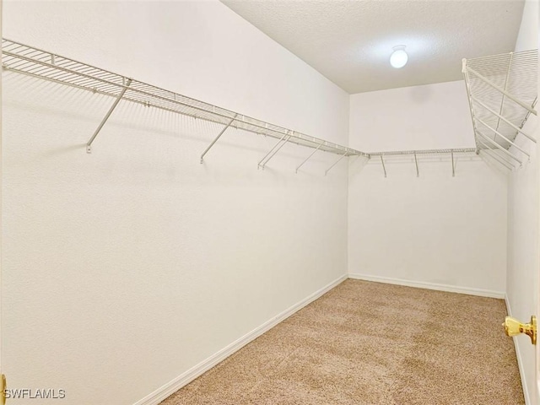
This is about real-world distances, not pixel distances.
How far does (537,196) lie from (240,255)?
204cm

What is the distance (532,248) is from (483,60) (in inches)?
38.1

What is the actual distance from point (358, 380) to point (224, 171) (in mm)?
1568

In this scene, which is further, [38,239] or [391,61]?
[391,61]

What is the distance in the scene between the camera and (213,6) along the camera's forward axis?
2422 millimetres

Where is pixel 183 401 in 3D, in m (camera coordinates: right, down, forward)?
(-0.48, 1.10, 2.06)

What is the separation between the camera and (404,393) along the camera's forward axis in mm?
2125

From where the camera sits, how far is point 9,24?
1.40 meters

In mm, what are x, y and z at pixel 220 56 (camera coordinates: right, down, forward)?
(-329, -969, 2480)

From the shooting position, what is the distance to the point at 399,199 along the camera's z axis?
178 inches

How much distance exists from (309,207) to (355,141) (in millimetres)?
1448

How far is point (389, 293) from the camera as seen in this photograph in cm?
413

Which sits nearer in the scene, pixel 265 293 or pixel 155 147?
pixel 155 147

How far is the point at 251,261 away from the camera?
2854 millimetres

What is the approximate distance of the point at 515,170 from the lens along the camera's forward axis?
3141 millimetres

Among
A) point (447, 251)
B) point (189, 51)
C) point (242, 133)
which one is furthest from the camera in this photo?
point (447, 251)

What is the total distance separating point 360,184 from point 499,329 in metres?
2.23

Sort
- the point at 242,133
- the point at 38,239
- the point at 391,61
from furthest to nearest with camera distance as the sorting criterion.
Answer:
the point at 391,61
the point at 242,133
the point at 38,239

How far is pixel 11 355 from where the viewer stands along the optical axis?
142cm

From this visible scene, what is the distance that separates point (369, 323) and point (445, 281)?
162 centimetres

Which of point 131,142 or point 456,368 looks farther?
point 456,368

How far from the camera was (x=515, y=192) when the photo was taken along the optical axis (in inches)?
122

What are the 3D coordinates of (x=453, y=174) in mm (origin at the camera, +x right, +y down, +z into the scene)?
(2085, -321, 4230)
